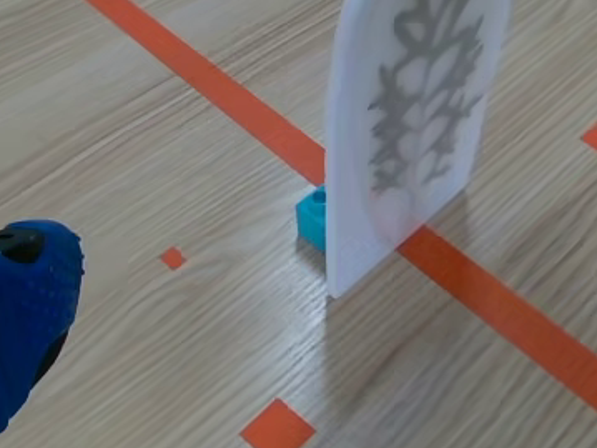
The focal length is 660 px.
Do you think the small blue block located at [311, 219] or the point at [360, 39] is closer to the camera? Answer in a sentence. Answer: Of the small blue block located at [311, 219] and the point at [360, 39], nearest the camera position is the point at [360, 39].
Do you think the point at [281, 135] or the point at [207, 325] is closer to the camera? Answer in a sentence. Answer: Of the point at [281, 135] and the point at [207, 325], nearest the camera position is the point at [207, 325].
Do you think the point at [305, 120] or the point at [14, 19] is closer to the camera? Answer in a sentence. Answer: Of the point at [305, 120] and the point at [14, 19], nearest the camera position is the point at [305, 120].
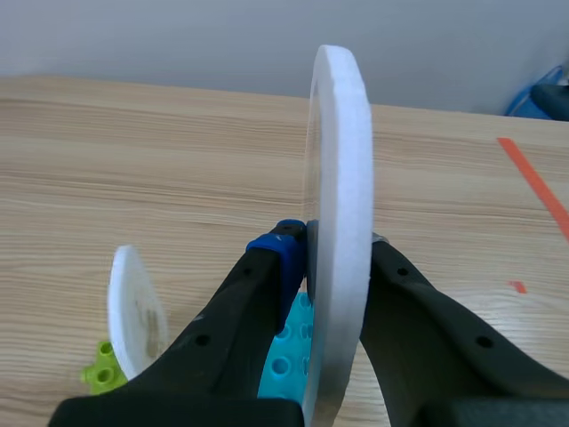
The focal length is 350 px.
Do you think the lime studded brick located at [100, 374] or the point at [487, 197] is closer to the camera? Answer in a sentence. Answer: Of the lime studded brick located at [100, 374] and the point at [487, 197], nearest the camera position is the lime studded brick located at [100, 374].
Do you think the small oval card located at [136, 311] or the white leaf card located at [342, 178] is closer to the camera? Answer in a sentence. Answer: Of the small oval card located at [136, 311] and the white leaf card located at [342, 178], nearest the camera position is the white leaf card.
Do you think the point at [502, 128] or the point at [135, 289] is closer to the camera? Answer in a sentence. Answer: Of the point at [502, 128] and the point at [135, 289], nearest the camera position is the point at [135, 289].
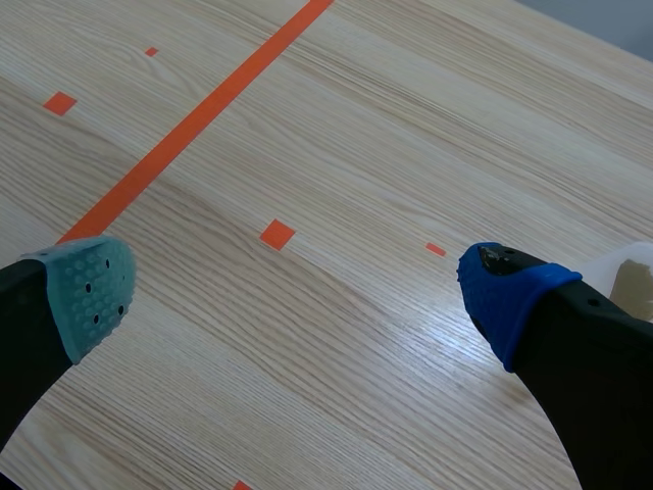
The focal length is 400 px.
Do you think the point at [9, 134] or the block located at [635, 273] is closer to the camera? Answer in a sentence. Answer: Of the point at [9, 134] and the block located at [635, 273], nearest the camera position is the block located at [635, 273].
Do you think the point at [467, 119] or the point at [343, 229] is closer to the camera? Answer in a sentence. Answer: Of the point at [467, 119] and the point at [343, 229], nearest the camera position is the point at [343, 229].
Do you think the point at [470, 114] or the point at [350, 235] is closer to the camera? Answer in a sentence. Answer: Of the point at [470, 114] and the point at [350, 235], nearest the camera position is the point at [350, 235].
